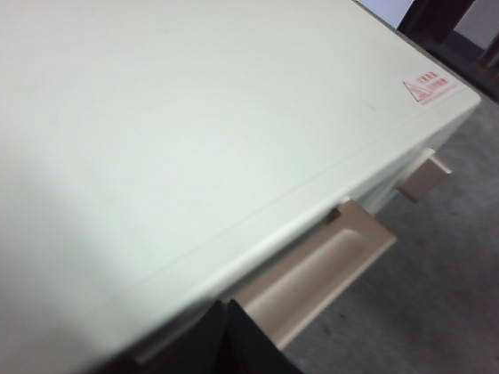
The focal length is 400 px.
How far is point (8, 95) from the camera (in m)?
0.145
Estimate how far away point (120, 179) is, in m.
0.136
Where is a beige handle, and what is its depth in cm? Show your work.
Pixel: (317, 272)
Edge pixels: (296, 247), (338, 295)
Size in the image = √((338 - 296)² + (295 - 247)²) = 64 px
Actual size ≈ 2.3 cm
Distance = focal length × actual size / size in the image = 400 × 2.3 / 64 = 14.4 cm
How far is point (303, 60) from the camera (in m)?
0.217
